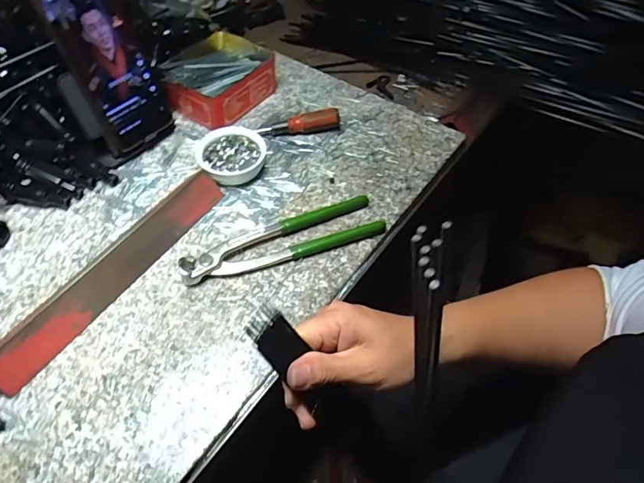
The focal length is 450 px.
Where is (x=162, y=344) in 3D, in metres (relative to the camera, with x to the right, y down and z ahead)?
(-0.134, 0.086, 0.368)

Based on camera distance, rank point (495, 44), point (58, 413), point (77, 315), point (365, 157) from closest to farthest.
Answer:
point (58, 413) → point (77, 315) → point (365, 157) → point (495, 44)

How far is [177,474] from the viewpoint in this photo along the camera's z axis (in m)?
0.31

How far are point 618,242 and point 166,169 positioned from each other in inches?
48.70

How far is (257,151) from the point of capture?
0.49 m

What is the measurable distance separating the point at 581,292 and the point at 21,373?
0.46 metres

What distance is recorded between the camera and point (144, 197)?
46.7cm

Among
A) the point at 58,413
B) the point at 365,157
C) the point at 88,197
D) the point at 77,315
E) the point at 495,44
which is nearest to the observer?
the point at 58,413

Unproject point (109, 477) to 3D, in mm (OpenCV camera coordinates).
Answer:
(-149, 166, 306)

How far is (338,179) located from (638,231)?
107.8cm

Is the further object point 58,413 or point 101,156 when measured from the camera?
point 101,156

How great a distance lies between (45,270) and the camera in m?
0.40

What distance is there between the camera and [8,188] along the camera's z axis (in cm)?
44.5

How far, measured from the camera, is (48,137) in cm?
45.5

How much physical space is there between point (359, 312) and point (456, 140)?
1.048 ft

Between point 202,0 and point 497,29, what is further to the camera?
point 202,0

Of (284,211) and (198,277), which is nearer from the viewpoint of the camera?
(198,277)

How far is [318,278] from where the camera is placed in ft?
1.38

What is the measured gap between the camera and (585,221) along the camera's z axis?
122.1 centimetres

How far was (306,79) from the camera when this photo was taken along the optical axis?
0.61 m

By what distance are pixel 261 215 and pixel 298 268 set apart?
76 millimetres

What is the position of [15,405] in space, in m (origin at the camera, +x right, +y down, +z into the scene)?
(-0.236, 0.126, 0.329)

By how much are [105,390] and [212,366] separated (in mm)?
85
